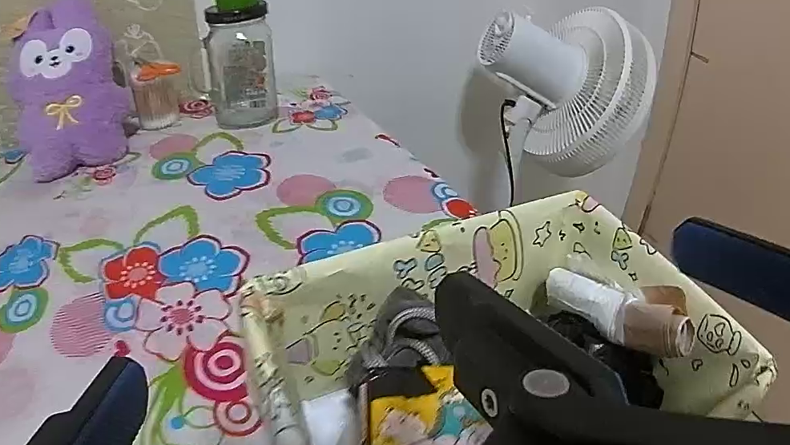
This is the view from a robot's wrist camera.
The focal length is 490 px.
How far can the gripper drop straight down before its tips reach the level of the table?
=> 5.2 in
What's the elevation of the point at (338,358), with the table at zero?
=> 1.7 in
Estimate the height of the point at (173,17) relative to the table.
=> 4.7 in
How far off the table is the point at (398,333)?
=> 3.0 in
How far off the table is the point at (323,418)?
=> 0.6 in
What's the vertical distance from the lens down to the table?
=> 9.4 in
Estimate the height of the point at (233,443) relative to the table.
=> 0.0 in
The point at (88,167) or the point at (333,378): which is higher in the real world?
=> the point at (333,378)
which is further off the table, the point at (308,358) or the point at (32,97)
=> the point at (32,97)
